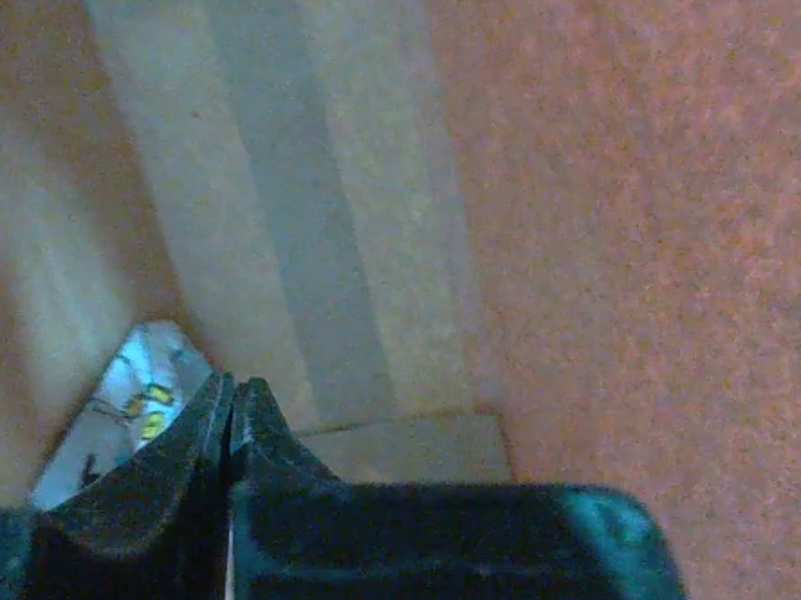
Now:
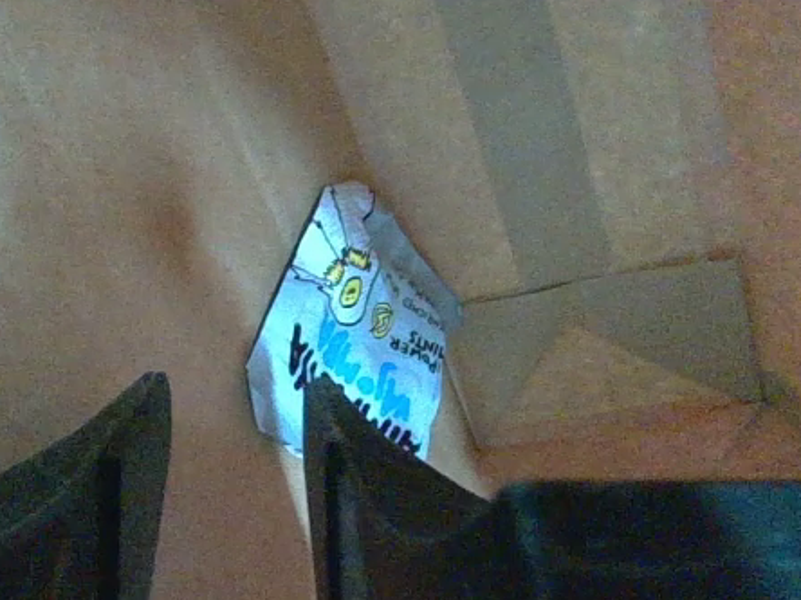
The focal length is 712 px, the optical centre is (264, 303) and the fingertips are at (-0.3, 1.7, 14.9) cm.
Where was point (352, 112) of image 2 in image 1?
[172, 258]
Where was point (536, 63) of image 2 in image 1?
[334, 232]
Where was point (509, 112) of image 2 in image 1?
[311, 270]
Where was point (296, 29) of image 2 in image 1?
[125, 181]
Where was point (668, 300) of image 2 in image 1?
[443, 444]
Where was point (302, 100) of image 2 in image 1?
[123, 243]
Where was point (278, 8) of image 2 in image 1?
[109, 161]
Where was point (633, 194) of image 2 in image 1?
[413, 350]
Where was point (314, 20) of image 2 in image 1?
[142, 175]
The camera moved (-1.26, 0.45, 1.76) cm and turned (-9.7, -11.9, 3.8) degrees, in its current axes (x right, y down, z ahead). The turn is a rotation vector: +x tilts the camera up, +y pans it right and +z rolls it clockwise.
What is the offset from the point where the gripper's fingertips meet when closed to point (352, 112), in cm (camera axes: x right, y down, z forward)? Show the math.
Same point in image 1: (172, 258)
Lens distortion: small
Without the rotation = (172, 258) rotated by (9.7, 11.9, -3.8) degrees = (313, 136)
Disparity in x = 313 - 352 = -39 px
Pixels from centre = 313 - 264 = 49 px
Depth = (focal length * move right - pixels from centre * move ahead) / disparity = (712 * (-1.26) - 49 * 1.76) / (-39) = (-897.12 - 86.24) / (-39) = -983.36 / (-39) = 25.2 cm
Right of the camera = (x - centre x) * depth / focal length = (352 - 264) * 25.2 / 712 = 3.1 cm
Down from the camera = (y - centre y) * depth / focal length = (112 - 303) * 25.2 / 712 = -6.8 cm
Offset = (right, down, depth) - fingertips = (3.1, -6.8, 25.2) - (-0.3, 1.7, 14.9) = (3.4, -8.5, 10.3) cm
Between the fingers? no
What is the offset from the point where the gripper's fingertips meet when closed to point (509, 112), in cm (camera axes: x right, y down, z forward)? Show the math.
Same point in image 1: (311, 270)
Lens distortion: small
Without the rotation = (311, 270) rotated by (9.7, 11.9, -3.8) degrees = (460, 135)
Disparity in x = 460 - 509 = -49 px
Pixels from centre = 460 - 264 = 196 px
Depth = (focal length * move right - pixels from centre * move ahead) / disparity = (712 * (-1.26) - 196 * 1.76) / (-49) = (-897.12 - 344.96) / (-49) = -1242.08 / (-49) = 25.3 cm
Right of the camera = (x - centre x) * depth / focal length = (509 - 264) * 25.3 / 712 = 8.7 cm
Down from the camera = (y - centre y) * depth / focal length = (112 - 303) * 25.3 / 712 = -6.8 cm
Offset = (right, down, depth) - fingertips = (8.7, -6.8, 25.3) - (-0.3, 1.7, 14.9) = (9.0, -8.5, 10.4) cm
Between the fingers? no
